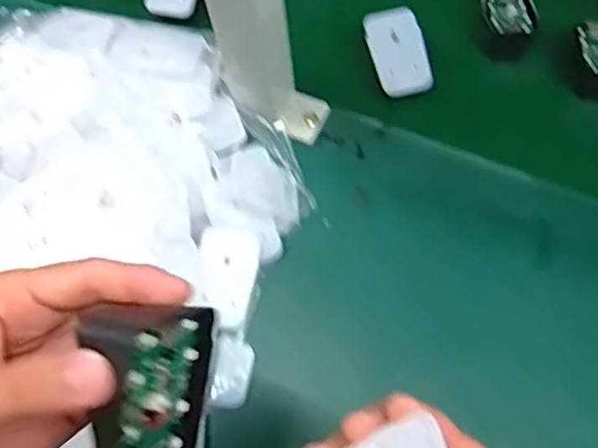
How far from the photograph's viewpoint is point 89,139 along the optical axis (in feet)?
1.576

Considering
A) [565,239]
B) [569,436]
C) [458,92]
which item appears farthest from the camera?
[458,92]

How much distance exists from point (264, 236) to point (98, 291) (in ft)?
0.740

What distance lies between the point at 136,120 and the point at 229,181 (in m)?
0.080

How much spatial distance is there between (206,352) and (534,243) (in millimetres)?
312

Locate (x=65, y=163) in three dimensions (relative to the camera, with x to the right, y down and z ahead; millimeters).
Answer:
(-164, -43, 474)

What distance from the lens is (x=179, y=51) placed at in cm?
50.3

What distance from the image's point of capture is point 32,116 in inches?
19.27

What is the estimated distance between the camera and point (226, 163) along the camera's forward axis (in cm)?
49.6

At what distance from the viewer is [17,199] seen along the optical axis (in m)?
0.466

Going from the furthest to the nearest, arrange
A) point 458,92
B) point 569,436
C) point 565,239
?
point 458,92, point 565,239, point 569,436

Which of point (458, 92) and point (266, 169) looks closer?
point (266, 169)

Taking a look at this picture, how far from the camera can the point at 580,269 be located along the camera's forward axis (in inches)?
18.72

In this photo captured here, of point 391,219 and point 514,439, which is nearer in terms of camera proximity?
point 514,439

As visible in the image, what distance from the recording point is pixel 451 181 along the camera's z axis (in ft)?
1.673

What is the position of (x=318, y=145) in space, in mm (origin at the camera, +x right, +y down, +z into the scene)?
(16, -65, 533)

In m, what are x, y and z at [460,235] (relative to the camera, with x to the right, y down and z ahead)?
(0.123, 0.009, 0.494)

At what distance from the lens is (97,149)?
478mm

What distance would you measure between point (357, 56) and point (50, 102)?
264 millimetres

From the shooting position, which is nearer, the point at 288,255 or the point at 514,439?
the point at 514,439

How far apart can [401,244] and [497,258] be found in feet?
0.240

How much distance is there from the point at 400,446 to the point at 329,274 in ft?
0.864

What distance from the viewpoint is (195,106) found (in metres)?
0.495
